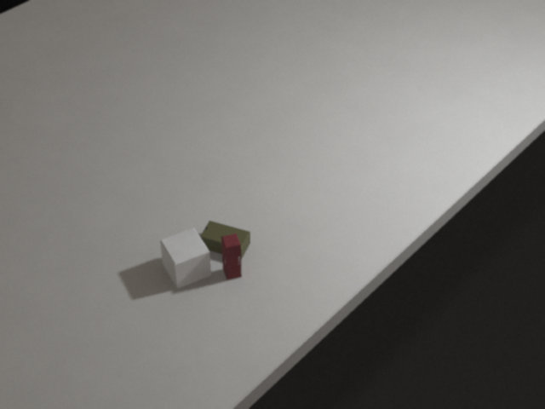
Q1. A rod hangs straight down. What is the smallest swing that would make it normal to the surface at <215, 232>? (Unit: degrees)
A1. 0 degrees

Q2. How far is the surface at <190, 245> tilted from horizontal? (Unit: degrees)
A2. 0 degrees

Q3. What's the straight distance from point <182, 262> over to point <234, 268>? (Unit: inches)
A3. 2.5 inches

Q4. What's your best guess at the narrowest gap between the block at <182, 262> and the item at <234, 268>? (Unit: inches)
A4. 0.6 inches

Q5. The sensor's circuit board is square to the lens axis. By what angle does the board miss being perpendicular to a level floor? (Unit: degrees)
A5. 44 degrees

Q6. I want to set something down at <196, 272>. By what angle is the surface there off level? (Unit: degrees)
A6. 90 degrees

